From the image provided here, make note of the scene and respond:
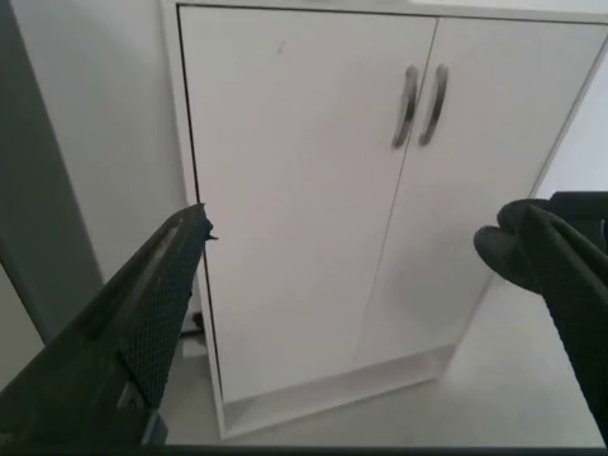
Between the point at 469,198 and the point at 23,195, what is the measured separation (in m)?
0.643

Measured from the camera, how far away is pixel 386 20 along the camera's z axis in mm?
436

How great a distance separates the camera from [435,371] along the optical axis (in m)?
1.048

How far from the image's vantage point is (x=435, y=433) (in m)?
0.943

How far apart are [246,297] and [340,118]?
1.000 ft

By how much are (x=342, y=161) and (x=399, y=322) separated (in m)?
0.443

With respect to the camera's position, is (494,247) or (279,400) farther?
(279,400)

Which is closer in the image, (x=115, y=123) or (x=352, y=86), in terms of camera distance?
(x=352, y=86)

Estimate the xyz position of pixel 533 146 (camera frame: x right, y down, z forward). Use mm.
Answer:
(370, -132, 641)

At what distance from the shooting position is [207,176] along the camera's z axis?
0.483 meters

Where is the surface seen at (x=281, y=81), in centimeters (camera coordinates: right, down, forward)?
(-2.3, -15.4, 44.0)

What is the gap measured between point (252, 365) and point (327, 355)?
154mm

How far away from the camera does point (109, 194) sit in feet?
2.657

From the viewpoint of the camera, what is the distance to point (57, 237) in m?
0.665

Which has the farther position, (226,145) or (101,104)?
(101,104)

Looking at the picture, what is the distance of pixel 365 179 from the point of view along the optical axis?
56.1 cm

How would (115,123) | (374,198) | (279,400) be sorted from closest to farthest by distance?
(374,198), (115,123), (279,400)

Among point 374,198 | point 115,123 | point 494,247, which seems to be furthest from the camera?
point 115,123

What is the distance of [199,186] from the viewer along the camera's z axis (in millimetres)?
488

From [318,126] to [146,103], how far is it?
38.4cm

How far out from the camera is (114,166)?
77.7cm

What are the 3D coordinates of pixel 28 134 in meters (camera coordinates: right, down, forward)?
(-0.384, -0.130, 0.600)

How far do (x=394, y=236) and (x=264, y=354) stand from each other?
318 millimetres
